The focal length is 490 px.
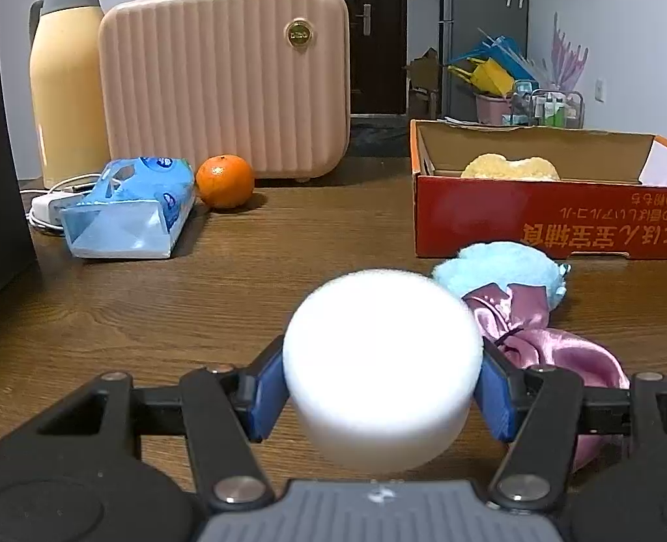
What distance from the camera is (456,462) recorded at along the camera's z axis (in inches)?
8.25

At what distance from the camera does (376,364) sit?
0.399 feet

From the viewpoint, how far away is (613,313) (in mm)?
305

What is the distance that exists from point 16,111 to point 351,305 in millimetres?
3631

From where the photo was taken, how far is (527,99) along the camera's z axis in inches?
77.24

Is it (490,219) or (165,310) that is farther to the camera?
(490,219)

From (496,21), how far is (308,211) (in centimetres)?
280.1

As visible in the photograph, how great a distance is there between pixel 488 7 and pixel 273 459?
3.089 meters

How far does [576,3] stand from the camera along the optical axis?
5.906ft

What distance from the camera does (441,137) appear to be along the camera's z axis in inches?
22.10

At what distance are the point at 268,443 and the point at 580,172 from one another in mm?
516

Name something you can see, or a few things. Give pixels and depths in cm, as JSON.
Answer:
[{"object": "dark door", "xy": [381, 53], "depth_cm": 443.8}, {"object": "white foam cylinder", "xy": [383, 366], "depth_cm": 12.1}, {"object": "yellow flask", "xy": [66, 73], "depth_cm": 53.1}, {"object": "pink ribbed case", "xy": [223, 79], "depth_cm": 50.9}]

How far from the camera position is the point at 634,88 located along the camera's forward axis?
1.371 meters

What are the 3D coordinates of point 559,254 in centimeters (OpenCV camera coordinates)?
(18.8, -1.2, 37.6)

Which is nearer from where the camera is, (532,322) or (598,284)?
(532,322)

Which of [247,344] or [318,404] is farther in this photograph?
[247,344]

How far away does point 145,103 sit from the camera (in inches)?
20.73

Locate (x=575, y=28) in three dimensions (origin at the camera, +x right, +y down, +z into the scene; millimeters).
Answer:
(1114, -1122, 1863)
